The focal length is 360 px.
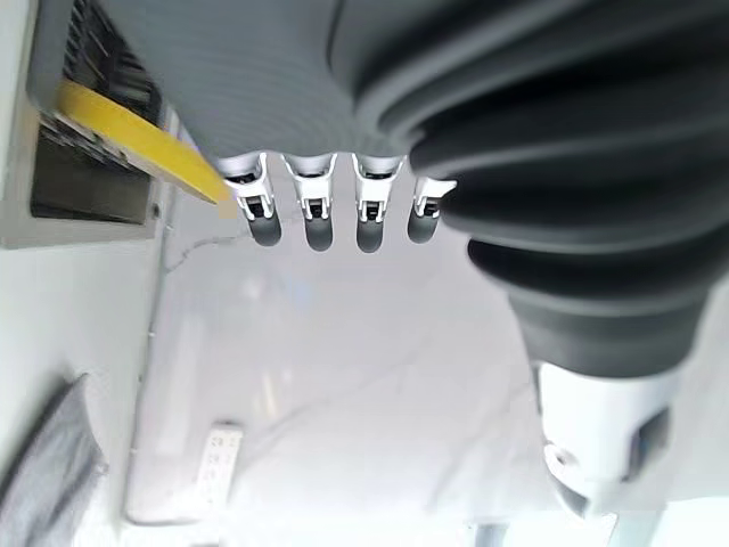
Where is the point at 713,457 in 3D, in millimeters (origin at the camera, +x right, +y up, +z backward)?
(1033, -489, -1057)

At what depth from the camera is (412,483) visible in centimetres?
97.9

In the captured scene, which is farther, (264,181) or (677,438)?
(677,438)

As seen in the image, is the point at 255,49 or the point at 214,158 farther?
the point at 214,158

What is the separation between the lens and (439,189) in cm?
14.1

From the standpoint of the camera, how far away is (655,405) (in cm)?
13.8

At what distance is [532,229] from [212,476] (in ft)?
3.101

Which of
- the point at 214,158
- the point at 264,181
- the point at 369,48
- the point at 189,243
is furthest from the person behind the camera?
the point at 189,243

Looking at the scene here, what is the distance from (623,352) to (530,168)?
0.279 feet

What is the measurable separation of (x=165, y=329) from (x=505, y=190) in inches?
31.47

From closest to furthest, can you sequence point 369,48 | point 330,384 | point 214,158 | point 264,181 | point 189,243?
point 369,48, point 214,158, point 264,181, point 189,243, point 330,384

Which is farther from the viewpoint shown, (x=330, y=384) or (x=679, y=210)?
(x=330, y=384)

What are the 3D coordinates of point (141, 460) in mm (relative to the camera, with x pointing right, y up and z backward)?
(-492, -357, -769)

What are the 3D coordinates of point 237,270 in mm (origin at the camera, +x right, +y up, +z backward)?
(-279, 51, -745)

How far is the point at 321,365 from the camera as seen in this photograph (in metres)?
0.847

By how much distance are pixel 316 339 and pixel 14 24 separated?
0.684 m

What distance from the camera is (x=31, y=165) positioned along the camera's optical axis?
0.247 m

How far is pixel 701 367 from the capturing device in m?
0.961

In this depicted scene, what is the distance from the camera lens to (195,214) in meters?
0.698

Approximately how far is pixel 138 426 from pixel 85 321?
0.460m

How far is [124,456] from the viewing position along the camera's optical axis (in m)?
0.687

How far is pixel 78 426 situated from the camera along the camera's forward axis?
1.324 ft

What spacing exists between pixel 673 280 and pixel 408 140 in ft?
0.205
